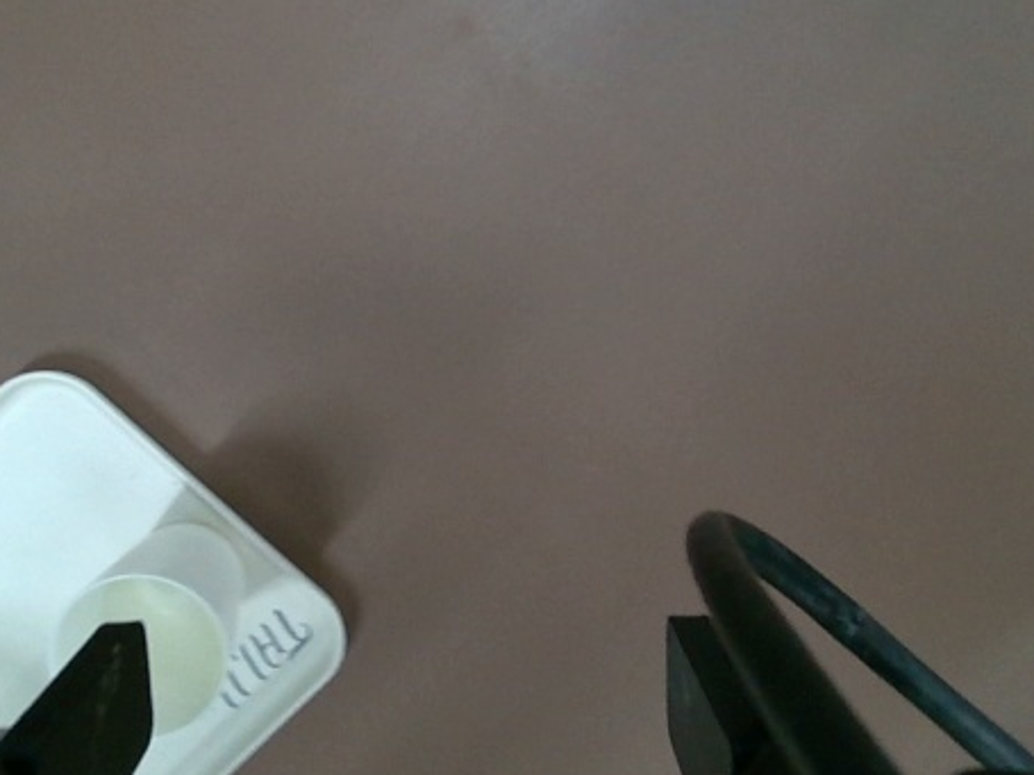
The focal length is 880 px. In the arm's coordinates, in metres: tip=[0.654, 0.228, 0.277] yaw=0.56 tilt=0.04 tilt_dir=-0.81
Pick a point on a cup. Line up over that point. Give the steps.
Cup: pixel (178, 585)
Where the gripper would land: (431, 341)
Error right in the image ≈ -0.109 m
Error up in the image ≈ -0.089 m
Image right, in the arm's axes = (cos(yaw), sin(yaw)) = (cos(0.56), sin(0.56)) = (0.847, 0.531)
Image up, in the arm's axes = (-sin(yaw), cos(yaw)) = (-0.531, 0.847)
Move = error right × image right + error up × image up = -0.109 × (0.847, 0.531) + (-0.089) × (-0.531, 0.847) = (-0.045, -0.133) m
Target = tip + move = (0.654, 0.228) + (-0.045, -0.133) = (0.609, 0.095) m
Length of the move = √((-0.045)² + (-0.133)²) = 0.140 m
Already lined up (within 0.02 m)? 0.140 ≥ 0.02, so no
